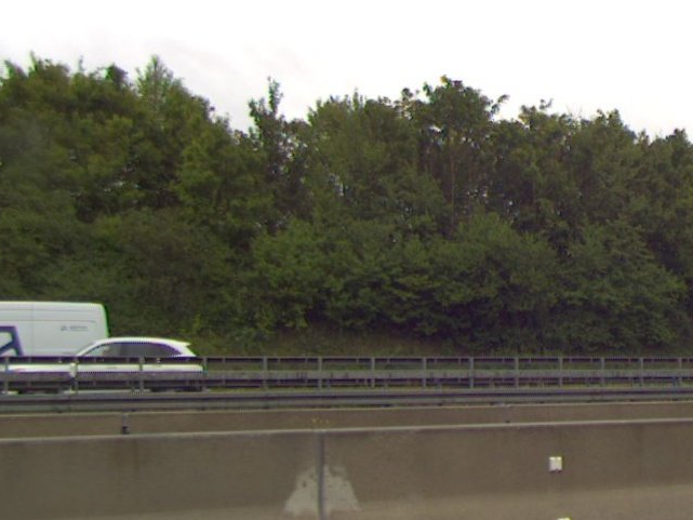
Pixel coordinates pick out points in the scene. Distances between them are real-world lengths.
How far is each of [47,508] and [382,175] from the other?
4140cm

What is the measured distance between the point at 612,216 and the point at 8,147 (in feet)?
89.2

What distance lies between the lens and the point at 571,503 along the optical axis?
7.42 meters

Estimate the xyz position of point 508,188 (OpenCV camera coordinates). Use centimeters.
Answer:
(810, -344, 5285)

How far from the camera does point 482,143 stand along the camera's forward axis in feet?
172

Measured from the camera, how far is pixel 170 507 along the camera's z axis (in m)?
6.58

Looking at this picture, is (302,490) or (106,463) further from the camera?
(302,490)

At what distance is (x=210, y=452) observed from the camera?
22.0ft

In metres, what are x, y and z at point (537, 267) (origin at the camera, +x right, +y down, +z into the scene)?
(8.62, 0.30, 47.29)

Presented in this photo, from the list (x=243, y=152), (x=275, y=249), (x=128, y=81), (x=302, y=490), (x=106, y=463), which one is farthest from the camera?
(x=128, y=81)

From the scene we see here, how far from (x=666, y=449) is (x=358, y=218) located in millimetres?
39811

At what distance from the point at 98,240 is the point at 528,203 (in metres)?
20.4

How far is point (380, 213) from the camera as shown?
47.3m

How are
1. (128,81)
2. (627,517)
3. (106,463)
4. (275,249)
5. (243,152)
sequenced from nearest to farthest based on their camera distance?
(106,463)
(627,517)
(275,249)
(243,152)
(128,81)

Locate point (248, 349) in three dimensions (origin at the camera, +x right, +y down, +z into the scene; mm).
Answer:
(-2180, 2009, 25454)

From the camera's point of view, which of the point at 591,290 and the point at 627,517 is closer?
the point at 627,517

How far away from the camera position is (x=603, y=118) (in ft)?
185

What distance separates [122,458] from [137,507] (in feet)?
0.93

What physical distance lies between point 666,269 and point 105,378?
3532 centimetres

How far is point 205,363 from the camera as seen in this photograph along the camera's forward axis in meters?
27.1

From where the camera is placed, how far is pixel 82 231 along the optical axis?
148 feet

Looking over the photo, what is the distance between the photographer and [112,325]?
3039cm

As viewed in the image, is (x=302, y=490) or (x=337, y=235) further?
(x=337, y=235)
